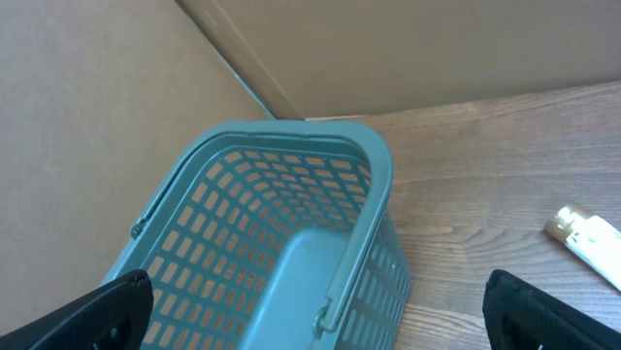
1. Please say if the basket at <264, 247> is on the left or right of the tool.
Left
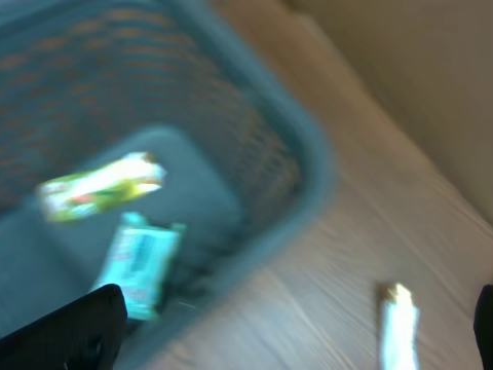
2. Please say if the basket at <105, 78> is on the left or right of the tool.
Left
